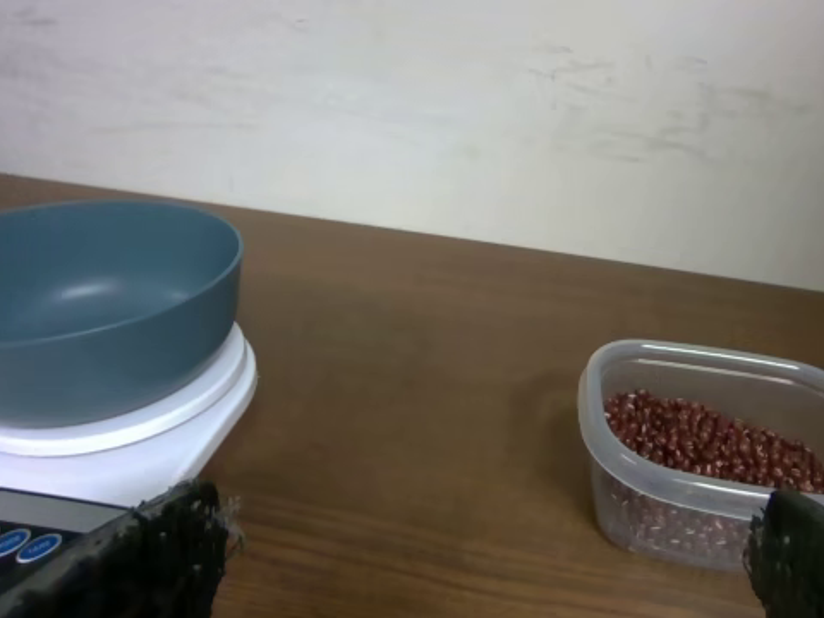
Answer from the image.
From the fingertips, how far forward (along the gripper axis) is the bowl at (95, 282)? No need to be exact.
259 mm
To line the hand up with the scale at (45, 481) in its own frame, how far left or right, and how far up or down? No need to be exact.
217 mm to the left and 114 mm down
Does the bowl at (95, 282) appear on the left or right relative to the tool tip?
Left
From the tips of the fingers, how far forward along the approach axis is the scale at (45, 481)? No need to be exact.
133 mm
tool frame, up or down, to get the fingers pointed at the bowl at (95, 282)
Down
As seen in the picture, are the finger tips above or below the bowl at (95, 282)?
Below
